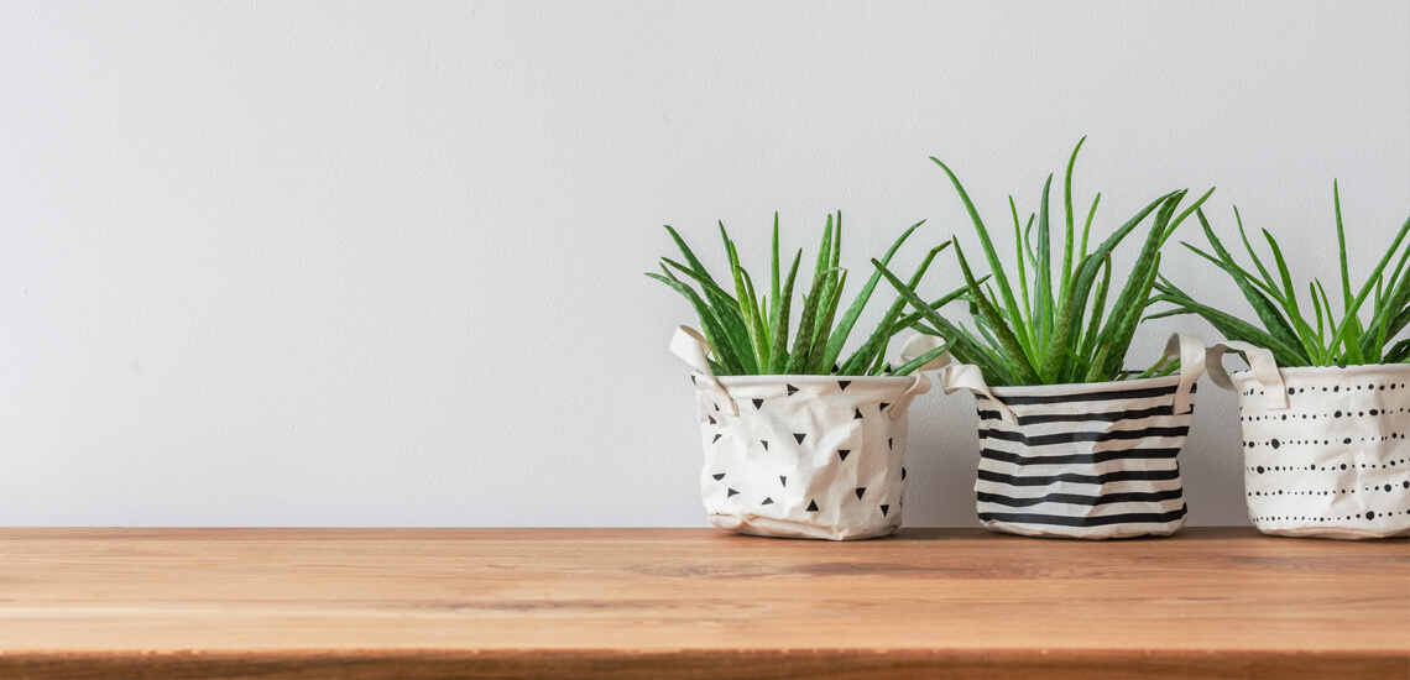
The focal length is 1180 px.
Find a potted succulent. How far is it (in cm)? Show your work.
Location: (1069, 378)
Edge pixels: (1049, 176), (1100, 537)
Span in the image = sqrt((1100 - 1049)**2 + (537 - 176)**2) = 365 px
Physical span ~ 25.1 cm
Distance = focal length * physical span / span in the image = 1180 * 25.1 / 365 = 81.1 cm
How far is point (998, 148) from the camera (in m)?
0.95
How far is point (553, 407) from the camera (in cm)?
96.2
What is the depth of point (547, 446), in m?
0.96
